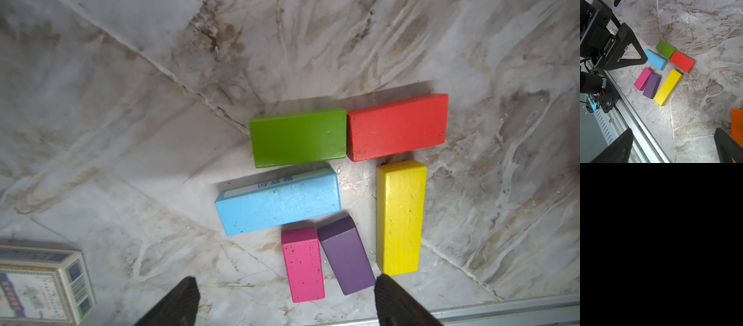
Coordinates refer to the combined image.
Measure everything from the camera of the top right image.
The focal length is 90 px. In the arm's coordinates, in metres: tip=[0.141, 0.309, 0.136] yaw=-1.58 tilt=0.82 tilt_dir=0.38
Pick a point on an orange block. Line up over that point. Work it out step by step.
Orange block: pixel (741, 127)
Where the gripper would land: (695, 120)
Offset right in the picture ~ 0.082 m
Offset up in the picture ~ -0.006 m
Picture right, in the arm's axes = (cos(yaw), sin(yaw)) = (cos(-1.58), sin(-1.58)) = (-0.009, -1.000)
Picture up, in the arm's axes = (-sin(yaw), cos(yaw)) = (1.000, -0.009)
Move = offset right * picture right + offset up * picture up = 0.082 * (-0.009, -1.000) + (-0.006) * (1.000, -0.009) = (-0.007, -0.082) m
New position = tip + move = (0.141, 0.309) + (-0.007, -0.082) = (0.134, 0.227) m
Distance to move = sqrt((-0.007)**2 + (-0.082)**2) = 0.082 m
Already lined up (within 0.02 m)? 0.082 >= 0.02, so no
